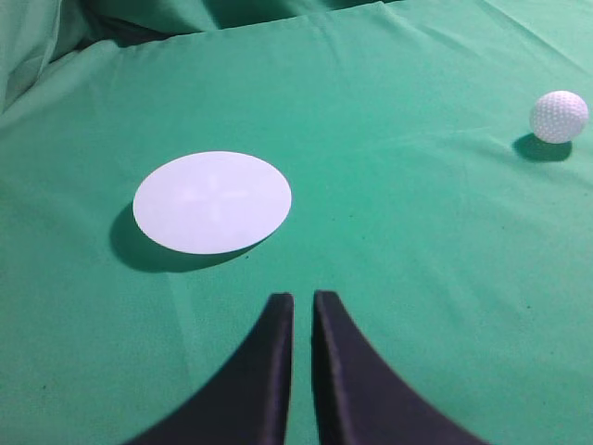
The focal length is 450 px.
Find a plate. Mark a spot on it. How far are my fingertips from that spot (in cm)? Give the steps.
Where the fingertips would meet: at (305, 327), depth ≈ 12.0 cm
Plate: at (212, 201), depth ≈ 34.8 cm
Ahead = object depth − fingertip depth = 34.8 − 12.0 = 22.8 cm
Right of the fingertips ≈ -6.6 cm
Down from the fingertips ≈ -3.6 cm
Distance = √(ahead² + right² + down²) = √(22.8² + (-6.6)² + (-3.6)²) = 24.0 cm
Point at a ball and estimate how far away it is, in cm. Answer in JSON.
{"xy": [559, 117], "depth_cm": 34.3}
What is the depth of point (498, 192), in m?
0.332
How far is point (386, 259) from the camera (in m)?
0.295
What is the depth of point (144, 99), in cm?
51.0
